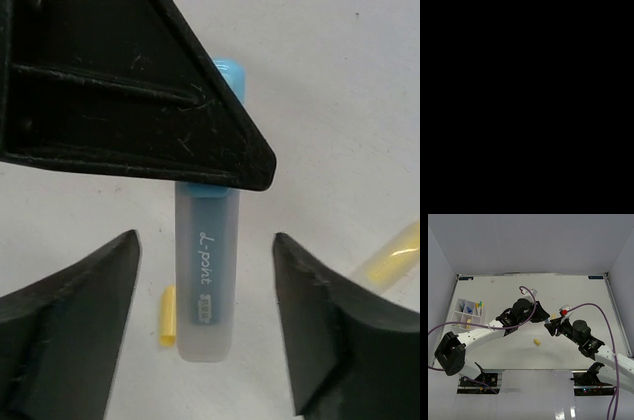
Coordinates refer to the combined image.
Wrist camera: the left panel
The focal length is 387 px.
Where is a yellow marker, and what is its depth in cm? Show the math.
Location: (403, 254)
Edges: (393, 238), (416, 264)
Span in pixels = √((416 - 393)² + (264 - 238)²) = 35 px
True span ≈ 2.5 cm
Distance = focal length × true span / span in pixels = 387 × 2.5 / 35 = 27.6 cm
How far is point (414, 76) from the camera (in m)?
0.381
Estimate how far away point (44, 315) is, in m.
0.072
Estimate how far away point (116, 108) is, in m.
0.108
